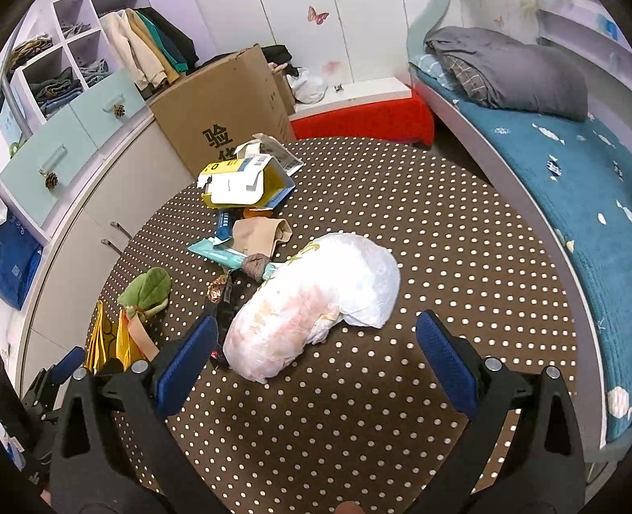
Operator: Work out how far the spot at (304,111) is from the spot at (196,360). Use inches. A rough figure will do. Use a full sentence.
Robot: The distance from the spot at (304,111) to the spot at (196,360) is 52 inches.
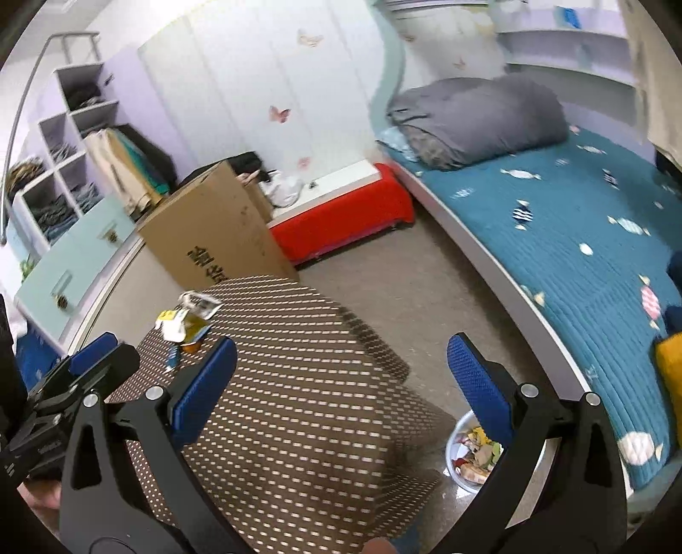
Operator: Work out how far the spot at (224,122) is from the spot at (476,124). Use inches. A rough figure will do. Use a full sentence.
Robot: The distance from the spot at (224,122) to the spot at (476,124) is 54 inches.
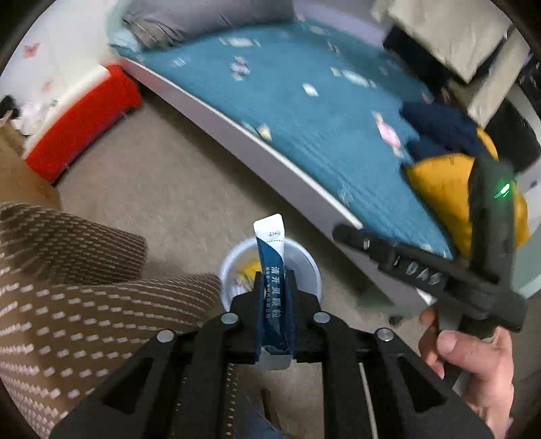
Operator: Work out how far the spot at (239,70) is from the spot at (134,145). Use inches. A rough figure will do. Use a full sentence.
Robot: The distance from the spot at (239,70) to the spot at (134,145) is 29 inches.
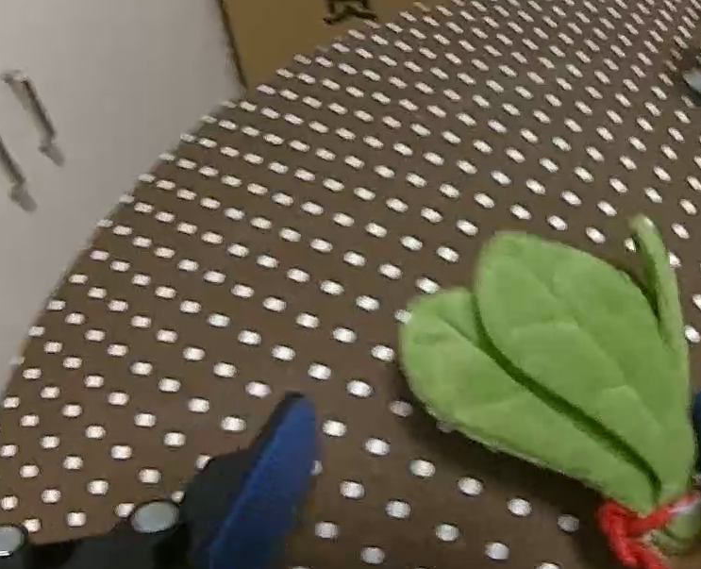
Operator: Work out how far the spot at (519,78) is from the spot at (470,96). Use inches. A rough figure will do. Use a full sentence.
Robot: The distance from the spot at (519,78) to the spot at (470,96) is 1 inch.
